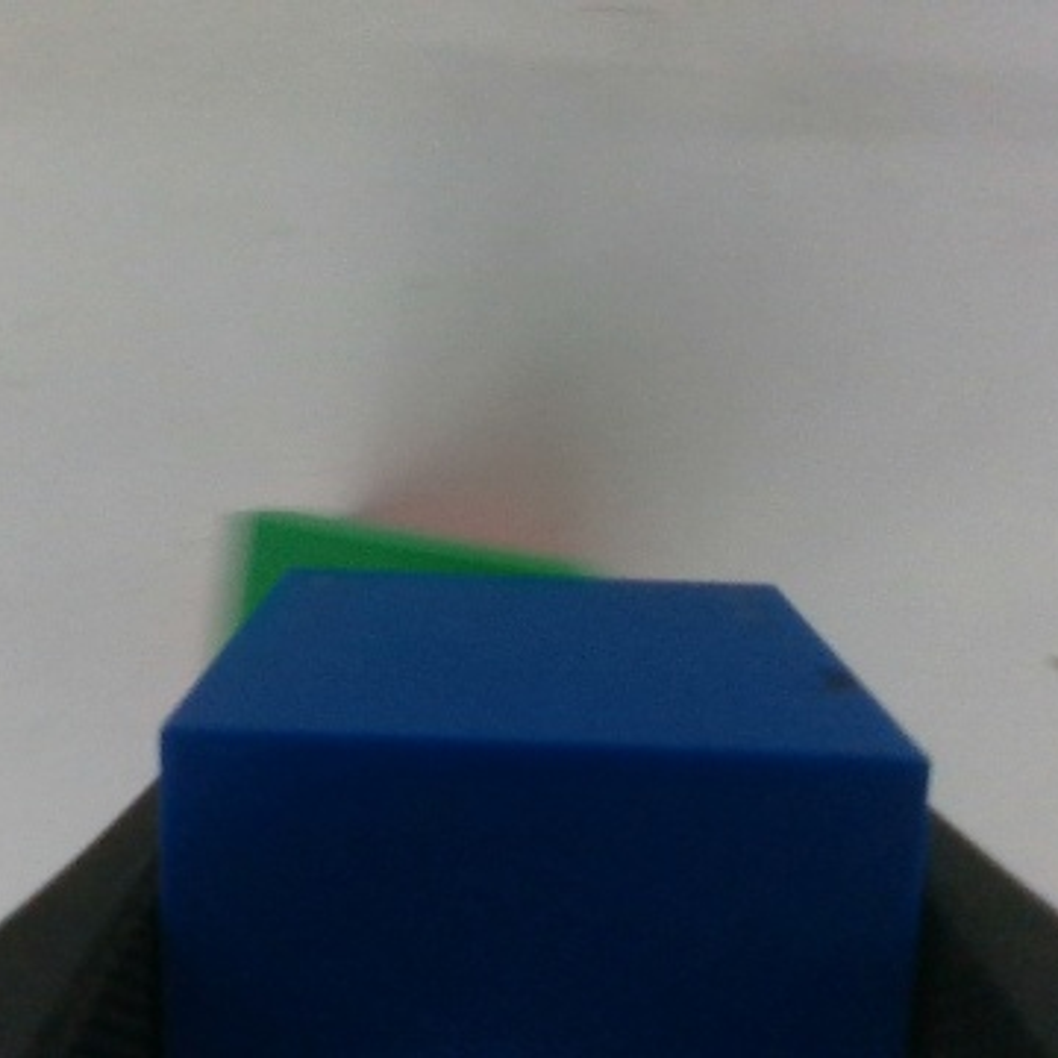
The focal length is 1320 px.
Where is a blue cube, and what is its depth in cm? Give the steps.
Position in the image: (548, 794)
Opposite edges: (163, 815), (927, 815)
Apparent span = 927 - 163 = 764 px
True span ≈ 5.3 cm
Distance = focal length × true span / apparent span = 1320 × 5.3 / 764 = 9.2 cm
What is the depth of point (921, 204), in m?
0.278
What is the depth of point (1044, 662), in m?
0.274
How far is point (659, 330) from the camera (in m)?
0.278
